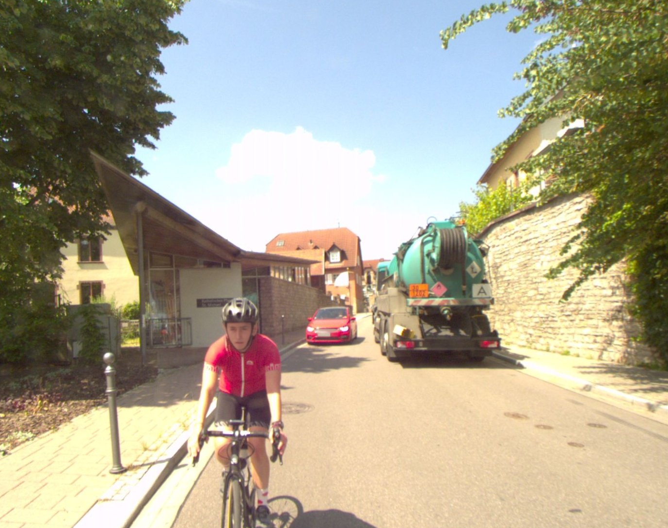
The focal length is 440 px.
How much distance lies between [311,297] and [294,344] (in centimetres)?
1085

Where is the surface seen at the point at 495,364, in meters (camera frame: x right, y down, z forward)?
(3.36, 2.20, 9.90)

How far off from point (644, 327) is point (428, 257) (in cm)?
422

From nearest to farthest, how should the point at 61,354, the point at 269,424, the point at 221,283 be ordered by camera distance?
the point at 269,424 → the point at 61,354 → the point at 221,283

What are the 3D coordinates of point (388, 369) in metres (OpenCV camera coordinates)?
(1.26, 2.63, 11.04)

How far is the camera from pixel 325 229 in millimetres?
62019

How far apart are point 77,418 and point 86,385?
2800 millimetres

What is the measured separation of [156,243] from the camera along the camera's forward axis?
45.8ft

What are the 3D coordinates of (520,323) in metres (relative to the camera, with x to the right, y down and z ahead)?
(5.34, 1.81, 13.76)

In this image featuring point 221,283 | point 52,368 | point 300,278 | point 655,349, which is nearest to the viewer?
point 655,349

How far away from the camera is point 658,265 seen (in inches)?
334

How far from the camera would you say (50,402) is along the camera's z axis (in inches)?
233

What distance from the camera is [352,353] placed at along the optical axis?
46.9 feet

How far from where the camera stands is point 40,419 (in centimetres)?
556

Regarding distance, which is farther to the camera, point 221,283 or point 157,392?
point 221,283

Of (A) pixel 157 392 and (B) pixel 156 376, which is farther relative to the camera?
(B) pixel 156 376

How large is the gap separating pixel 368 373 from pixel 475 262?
3.57 m

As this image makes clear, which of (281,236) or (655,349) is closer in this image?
(655,349)

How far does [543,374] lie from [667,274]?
2.80m

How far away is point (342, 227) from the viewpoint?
61.6 m

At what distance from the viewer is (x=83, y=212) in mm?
14145

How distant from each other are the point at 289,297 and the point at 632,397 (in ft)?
54.3

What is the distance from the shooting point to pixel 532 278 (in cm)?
1332
